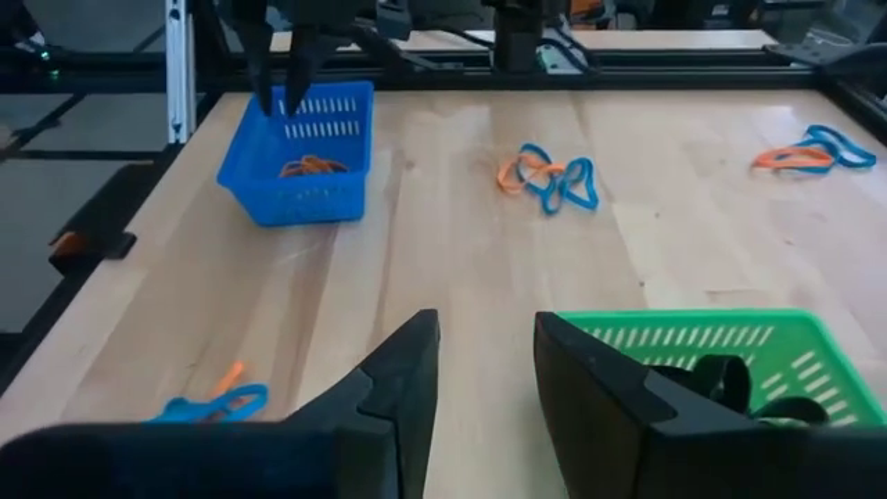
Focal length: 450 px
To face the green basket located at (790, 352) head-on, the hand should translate 180 mm right and 83 mm down.
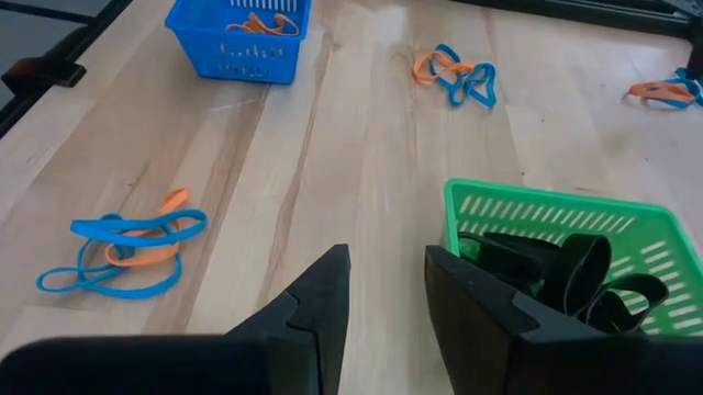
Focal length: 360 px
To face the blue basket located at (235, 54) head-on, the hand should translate 113 mm left and 66 mm up.
